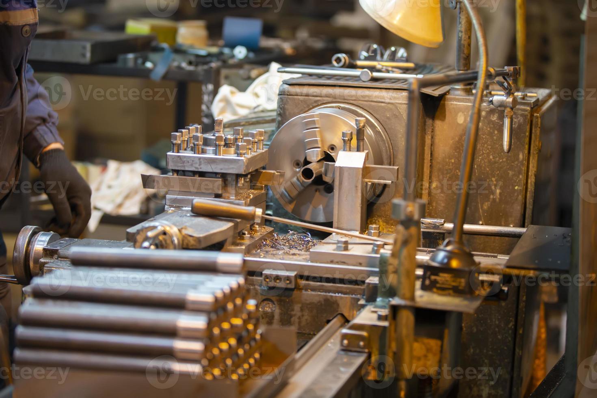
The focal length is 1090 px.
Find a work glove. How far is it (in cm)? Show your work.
Location: (65, 193)
Endpoints: (51, 149), (78, 237)
Size in the image = sqrt((78 - 51)**2 + (237 - 149)**2) = 92 px
Real size ~ 22.7 cm
Depth = focal length * real size / size in the image = 1090 * 22.7 / 92 = 268.9 cm
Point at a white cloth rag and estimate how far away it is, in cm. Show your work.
Location: (251, 96)
Endpoints: (212, 113), (299, 74)
Size in the image = sqrt((299 - 212)**2 + (113 - 74)**2) = 95 px
Real size ~ 25.0 cm
Depth = focal length * real size / size in the image = 1090 * 25.0 / 95 = 286.8 cm
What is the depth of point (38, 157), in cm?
272.3
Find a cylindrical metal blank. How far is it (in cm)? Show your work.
Location: (114, 318)
Endpoints: (19, 311), (209, 325)
Size in the image = sqrt((209 - 19)**2 + (325 - 311)**2) = 191 px
Real size ~ 27.8 cm
Depth = focal length * real size / size in the image = 1090 * 27.8 / 191 = 158.6 cm
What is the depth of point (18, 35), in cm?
231.3
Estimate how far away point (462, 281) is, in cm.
174.3
